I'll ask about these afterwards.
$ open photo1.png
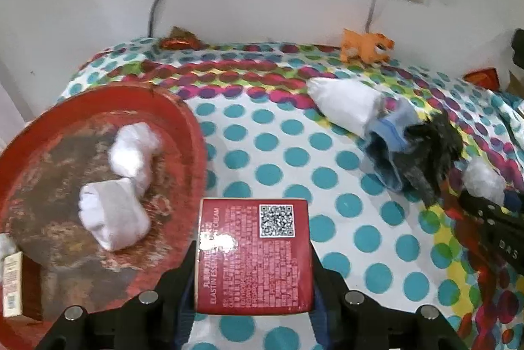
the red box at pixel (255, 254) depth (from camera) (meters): 0.090
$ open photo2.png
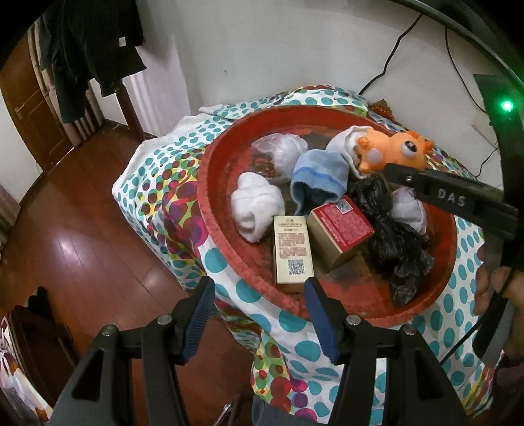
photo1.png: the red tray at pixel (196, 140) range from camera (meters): 0.209
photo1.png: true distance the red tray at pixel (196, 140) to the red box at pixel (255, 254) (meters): 0.141
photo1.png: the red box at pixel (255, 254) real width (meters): 0.042
